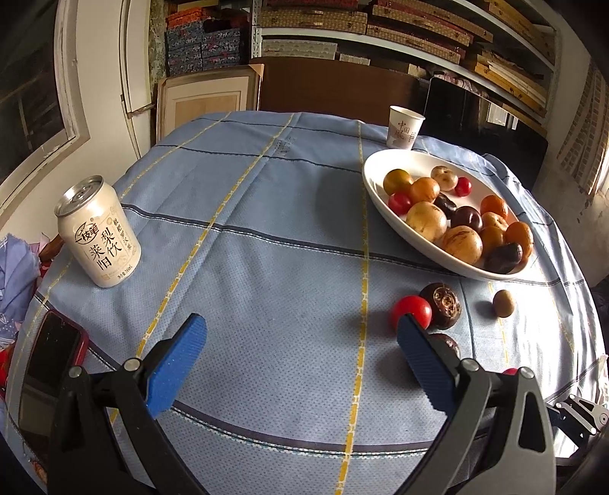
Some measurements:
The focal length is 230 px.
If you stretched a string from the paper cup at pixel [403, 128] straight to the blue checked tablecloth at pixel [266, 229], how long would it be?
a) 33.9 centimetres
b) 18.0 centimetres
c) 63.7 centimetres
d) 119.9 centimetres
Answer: a
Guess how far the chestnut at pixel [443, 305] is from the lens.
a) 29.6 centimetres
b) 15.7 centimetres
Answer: b
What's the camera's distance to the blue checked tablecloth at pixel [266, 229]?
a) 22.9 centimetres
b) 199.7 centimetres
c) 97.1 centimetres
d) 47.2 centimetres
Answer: a
